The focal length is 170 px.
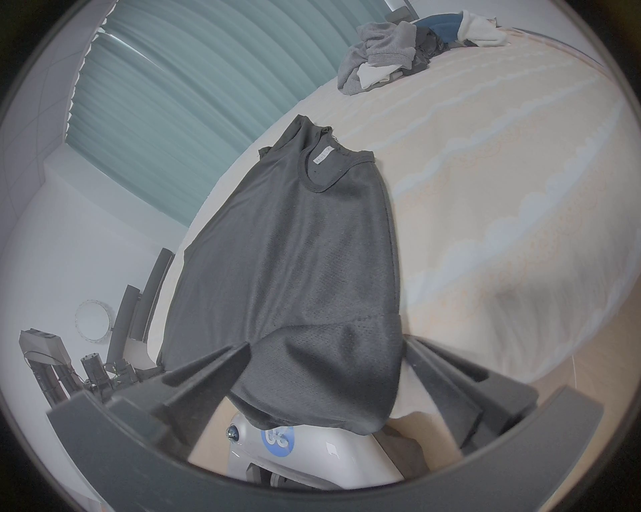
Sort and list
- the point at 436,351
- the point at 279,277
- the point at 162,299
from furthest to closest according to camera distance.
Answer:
the point at 162,299
the point at 279,277
the point at 436,351

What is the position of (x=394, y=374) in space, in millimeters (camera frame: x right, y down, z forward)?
(36, 58, 71)

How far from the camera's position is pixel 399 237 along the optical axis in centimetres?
10.6

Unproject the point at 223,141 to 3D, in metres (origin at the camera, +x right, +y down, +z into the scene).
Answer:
(-0.917, -1.098, 1.330)

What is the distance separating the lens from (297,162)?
10.56 inches

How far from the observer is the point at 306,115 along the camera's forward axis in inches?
18.99

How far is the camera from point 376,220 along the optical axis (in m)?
0.12

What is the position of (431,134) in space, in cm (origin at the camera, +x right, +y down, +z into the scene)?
(10.7, -11.6, 12.6)

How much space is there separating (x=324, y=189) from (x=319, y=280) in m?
0.10

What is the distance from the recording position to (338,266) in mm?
122

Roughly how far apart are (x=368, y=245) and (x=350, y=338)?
0.06 m

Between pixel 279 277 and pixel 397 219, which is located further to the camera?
pixel 279 277

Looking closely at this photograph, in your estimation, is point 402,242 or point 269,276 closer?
point 402,242

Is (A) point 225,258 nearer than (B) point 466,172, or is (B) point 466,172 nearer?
(B) point 466,172

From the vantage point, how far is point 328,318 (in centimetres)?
10.6

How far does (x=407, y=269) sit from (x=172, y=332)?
0.48 m

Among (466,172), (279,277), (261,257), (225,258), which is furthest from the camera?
(225,258)

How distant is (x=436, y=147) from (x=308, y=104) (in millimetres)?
774

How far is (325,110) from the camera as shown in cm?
37.2

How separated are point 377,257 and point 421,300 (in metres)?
0.04

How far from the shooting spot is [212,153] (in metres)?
1.40

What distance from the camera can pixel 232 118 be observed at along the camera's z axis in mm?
1172

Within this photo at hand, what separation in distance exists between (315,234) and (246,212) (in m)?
0.21
